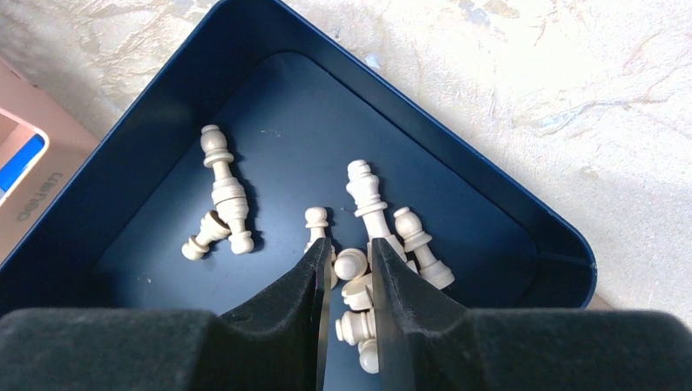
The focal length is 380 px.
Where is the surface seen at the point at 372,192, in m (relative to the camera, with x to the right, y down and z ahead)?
(0.013, -0.001, 0.183)

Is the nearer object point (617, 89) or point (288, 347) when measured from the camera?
point (288, 347)

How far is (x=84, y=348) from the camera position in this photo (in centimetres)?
3.2

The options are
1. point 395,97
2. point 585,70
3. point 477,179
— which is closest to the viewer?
point 395,97

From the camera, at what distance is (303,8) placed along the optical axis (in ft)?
0.70

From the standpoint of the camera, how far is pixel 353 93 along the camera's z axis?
0.663 ft

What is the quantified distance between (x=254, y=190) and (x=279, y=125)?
0.121 feet

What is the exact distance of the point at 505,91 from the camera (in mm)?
196

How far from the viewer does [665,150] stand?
0.18m

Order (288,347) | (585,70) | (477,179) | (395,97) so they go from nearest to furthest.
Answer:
(288,347)
(395,97)
(477,179)
(585,70)

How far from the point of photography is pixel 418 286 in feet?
0.30

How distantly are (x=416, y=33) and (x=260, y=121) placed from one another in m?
0.10

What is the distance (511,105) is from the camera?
7.67 inches

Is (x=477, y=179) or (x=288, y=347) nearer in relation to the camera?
(x=288, y=347)

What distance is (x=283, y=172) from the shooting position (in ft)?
0.67

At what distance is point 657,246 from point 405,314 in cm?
17.7

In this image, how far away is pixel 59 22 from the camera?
0.758 feet

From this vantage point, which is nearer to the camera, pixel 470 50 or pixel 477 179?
pixel 477 179

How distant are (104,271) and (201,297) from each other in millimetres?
58

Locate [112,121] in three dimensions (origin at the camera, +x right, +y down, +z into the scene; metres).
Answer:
(-0.134, -0.043, 0.221)

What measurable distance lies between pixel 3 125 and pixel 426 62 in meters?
0.24

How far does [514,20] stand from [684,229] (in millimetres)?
135

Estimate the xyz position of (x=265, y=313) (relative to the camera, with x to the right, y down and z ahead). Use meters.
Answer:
(-0.016, 0.023, 0.075)
